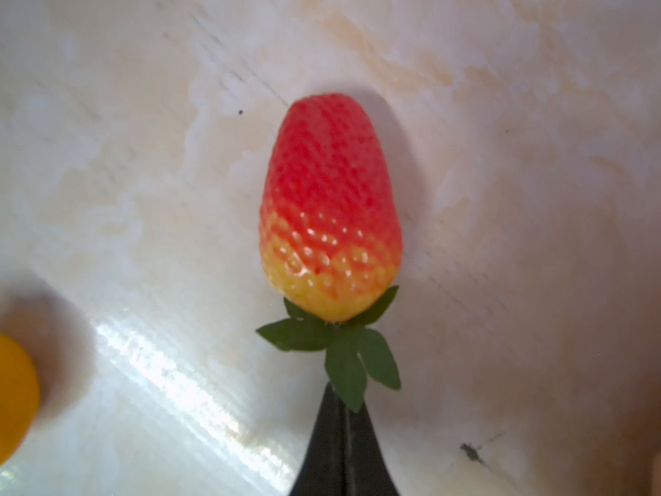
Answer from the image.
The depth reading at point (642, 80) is 97 millimeters.
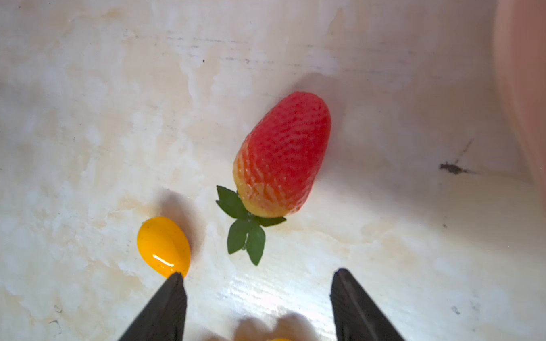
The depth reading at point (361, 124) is 139 millimeters.
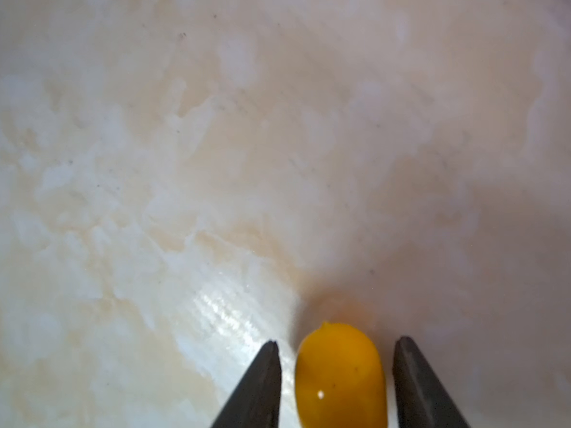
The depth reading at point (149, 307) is 126 millimeters.
